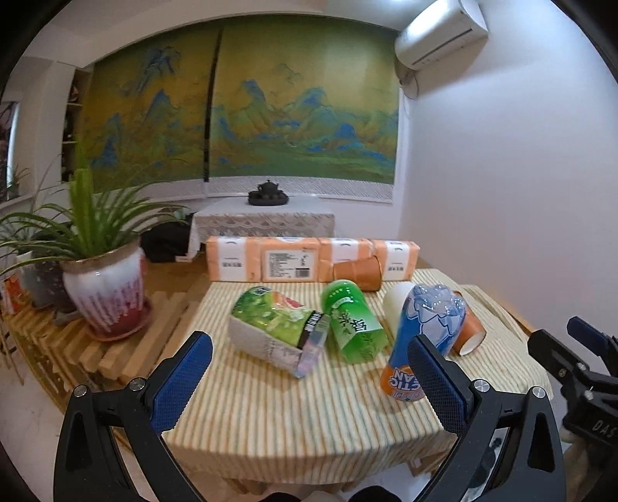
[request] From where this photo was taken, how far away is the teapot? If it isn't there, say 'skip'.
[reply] The camera is 133.3 cm from the teapot.
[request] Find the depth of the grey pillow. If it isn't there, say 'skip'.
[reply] skip
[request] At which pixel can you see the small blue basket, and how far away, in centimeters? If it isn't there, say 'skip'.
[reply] skip
